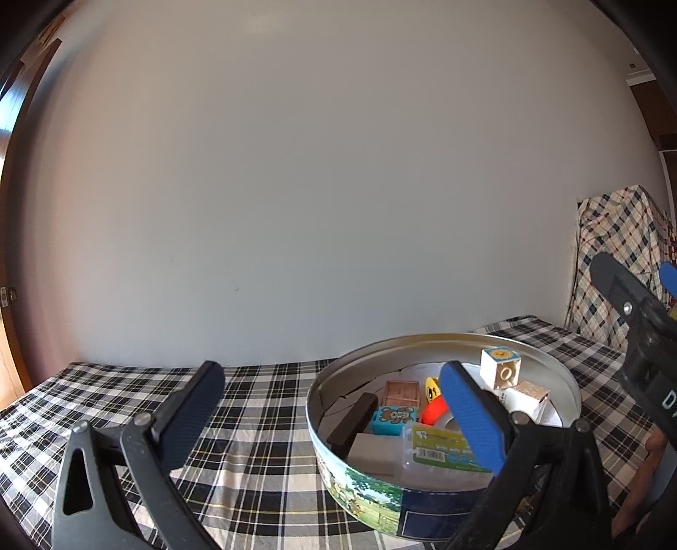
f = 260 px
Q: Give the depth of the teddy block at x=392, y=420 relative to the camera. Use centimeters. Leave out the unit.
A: 20.5
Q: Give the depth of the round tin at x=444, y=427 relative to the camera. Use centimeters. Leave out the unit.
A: 17.5
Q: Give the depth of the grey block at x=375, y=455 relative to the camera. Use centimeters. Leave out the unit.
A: 17.4
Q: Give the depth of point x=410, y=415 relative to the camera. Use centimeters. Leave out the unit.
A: 20.7
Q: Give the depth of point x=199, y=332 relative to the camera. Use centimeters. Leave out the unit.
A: 41.7
